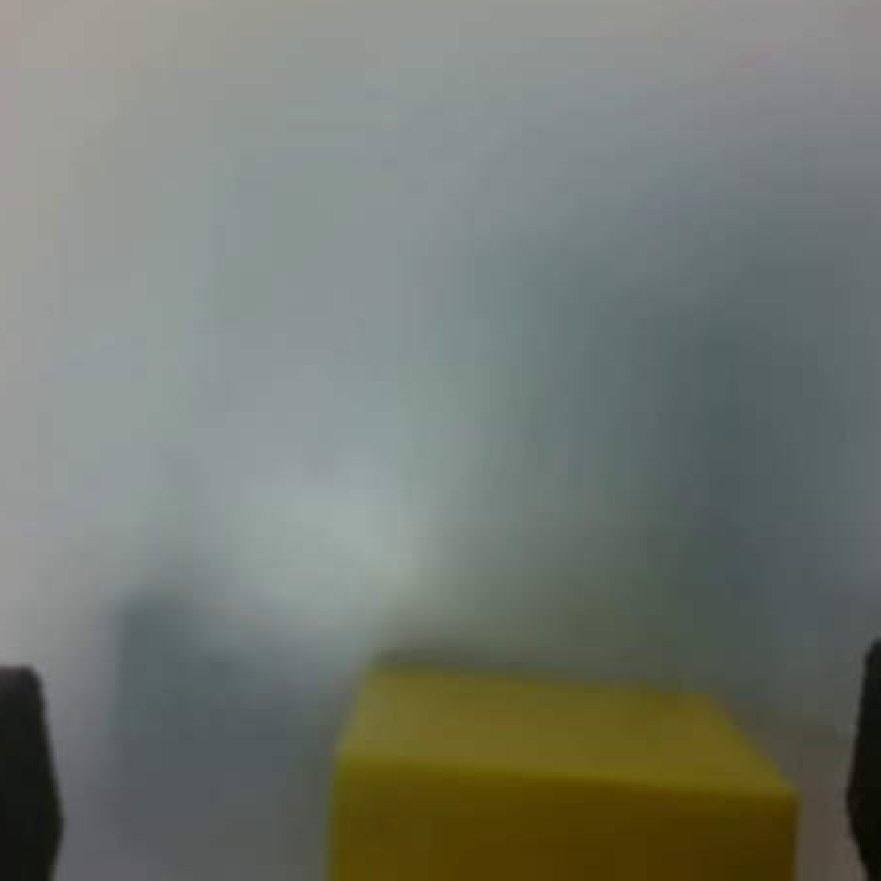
The left/right displacement of the scattered yellow block at pixel <561, 786> relative to the tool tip is 1.1 centimeters to the right.
